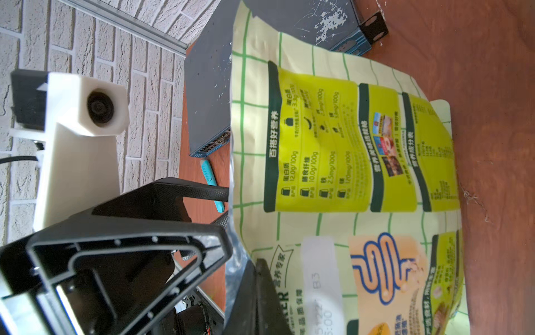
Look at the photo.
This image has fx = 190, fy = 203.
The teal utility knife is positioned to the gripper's left.
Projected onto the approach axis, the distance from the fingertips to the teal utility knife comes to 16 in.
